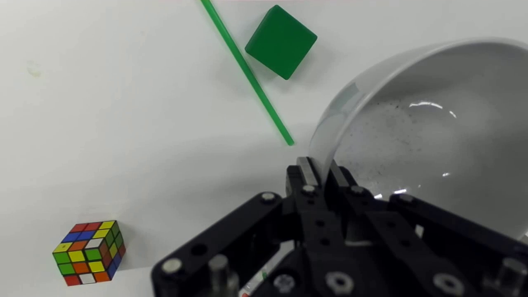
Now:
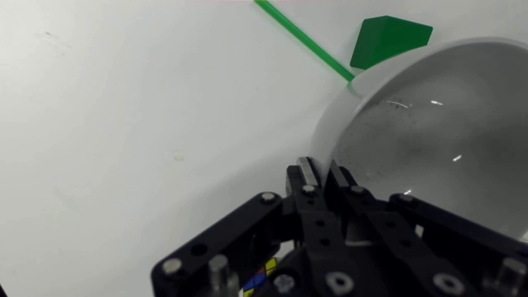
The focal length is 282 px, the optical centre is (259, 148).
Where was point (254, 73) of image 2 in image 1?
[144, 15]
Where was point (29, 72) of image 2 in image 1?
out of view
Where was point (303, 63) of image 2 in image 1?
[199, 27]
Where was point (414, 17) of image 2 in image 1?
[316, 29]
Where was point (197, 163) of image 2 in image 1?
[54, 86]
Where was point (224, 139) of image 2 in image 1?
[92, 72]
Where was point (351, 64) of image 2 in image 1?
[246, 49]
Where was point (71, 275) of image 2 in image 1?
out of view
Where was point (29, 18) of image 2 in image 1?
out of view
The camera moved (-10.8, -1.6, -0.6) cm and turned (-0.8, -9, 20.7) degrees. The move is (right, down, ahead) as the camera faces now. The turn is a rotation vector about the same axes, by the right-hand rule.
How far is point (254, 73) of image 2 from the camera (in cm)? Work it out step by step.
Same point in image 1: (144, 15)
Lens distortion: small
With the camera's turn undone = (144, 15) rotated by (0.8, 9, -20.7) degrees = (154, 57)
Parallax in x = 154 - 254 = -100 px
Pixels from centre = 154 - 259 = -105 px
Depth = (focal length * move right - pixels from centre * move ahead) / parallax = (282 * (-10.8) - (-105) * (-0.6)) / (-100) = (-3045.6 - 63) / (-100) = -3108.6 / (-100) = 31.1 cm
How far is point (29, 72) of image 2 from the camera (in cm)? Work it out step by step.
Same point in image 1: out of view, so can't triangulate
Estimated depth ≈ 29.9 cm
